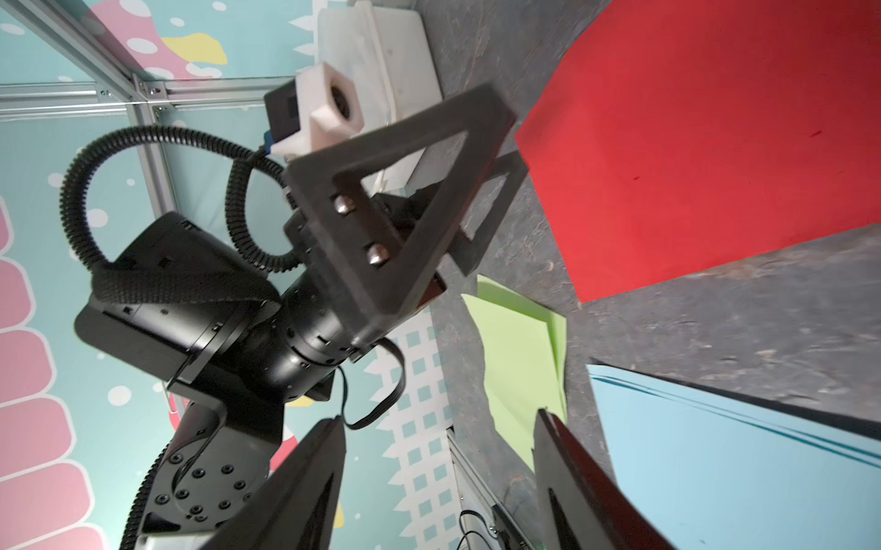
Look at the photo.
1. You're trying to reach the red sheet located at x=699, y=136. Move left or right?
right
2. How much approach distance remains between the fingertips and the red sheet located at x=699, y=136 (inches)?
approx. 4.0 in
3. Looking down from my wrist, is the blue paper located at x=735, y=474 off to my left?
no
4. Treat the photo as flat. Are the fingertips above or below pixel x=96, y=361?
below
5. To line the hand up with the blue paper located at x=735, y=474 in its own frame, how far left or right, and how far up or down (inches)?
6.4 in right; 3.2 in down
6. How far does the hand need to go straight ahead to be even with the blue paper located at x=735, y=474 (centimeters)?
approx. 4.1 cm
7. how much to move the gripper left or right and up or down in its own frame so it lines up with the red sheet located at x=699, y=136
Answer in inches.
5.1 in right; 2.9 in up
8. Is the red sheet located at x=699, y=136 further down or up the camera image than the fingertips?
up
